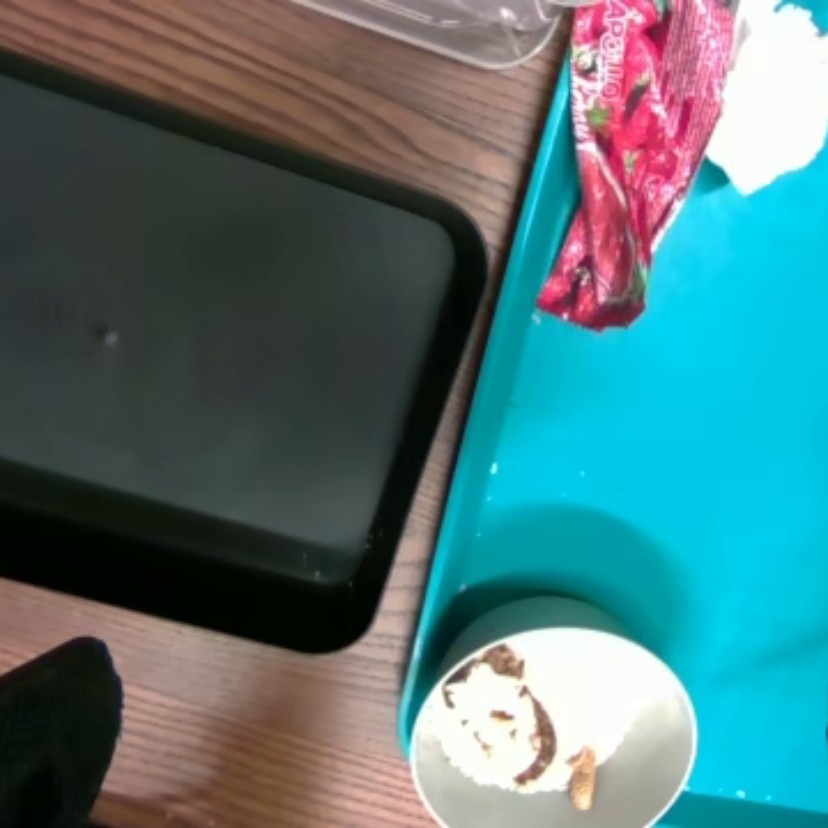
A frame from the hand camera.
Splitting the photo into two halves along a vertical line through the gripper, is the red wrapper missing from the right or left part?

Left.

Poking the red wrapper so it moves toward the image's vertical centre line: left or right side?

Right.

